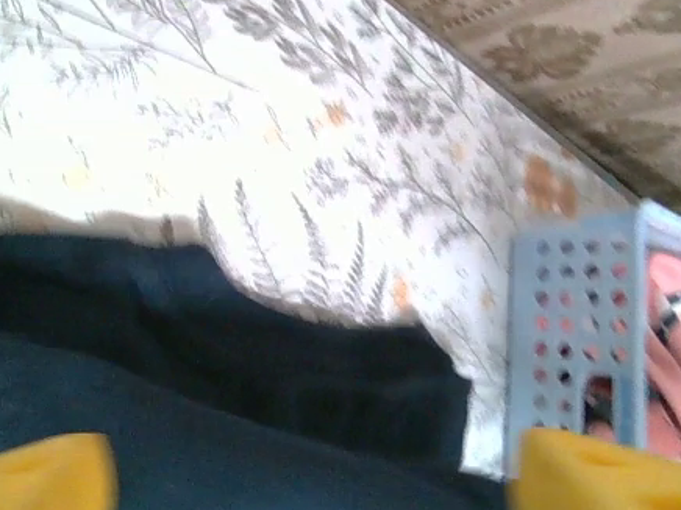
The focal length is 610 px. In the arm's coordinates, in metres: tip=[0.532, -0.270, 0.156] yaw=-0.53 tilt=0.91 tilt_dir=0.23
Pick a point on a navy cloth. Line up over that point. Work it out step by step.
Navy cloth: pixel (288, 446)
Spot straight below the gripper: (79, 403)
Gap right in the image ≈ 0.061 m
Gap up in the image ≈ -0.019 m
Image right, in the arm's axes = (cos(yaw), sin(yaw)) = (cos(-0.53), sin(-0.53)) = (0.863, -0.506)
Image up, in the arm's axes = (-sin(yaw), cos(yaw)) = (0.506, 0.863)
Move = gap right × image right + gap up × image up = 0.061 × (0.863, -0.506) + (-0.019) × (0.506, 0.863) = (0.043, -0.047) m
Goal = tip + move = (0.532, -0.270) + (0.043, -0.047) = (0.575, -0.317) m
Distance to move = √(0.043² + (-0.047)²) = 0.064 m
Lined up before moving (within 0.02 m)? 0.064 ≥ 0.02, so no
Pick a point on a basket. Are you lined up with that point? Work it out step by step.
Basket: pixel (580, 273)
Spot straight below the gripper: (79, 403)
Gap right in the image ≈ 0.281 m
Gap up in the image ≈ 0.041 m
Image right, in the arm's axes = (cos(yaw), sin(yaw)) = (cos(-0.53), sin(-0.53)) = (0.863, -0.506)
Image up, in the arm's axes = (-sin(yaw), cos(yaw)) = (0.506, 0.863)
Move = gap right × image right + gap up × image up = 0.281 × (0.863, -0.506) + 0.041 × (0.506, 0.863) = (0.263, -0.107) m
Goal = tip + move = (0.532, -0.270) + (0.263, -0.107) = (0.795, -0.377) m
Distance to move = √(0.263² + (-0.107)²) = 0.284 m
Lined up (within 0.02 m)? 0.284 ≥ 0.02, so no
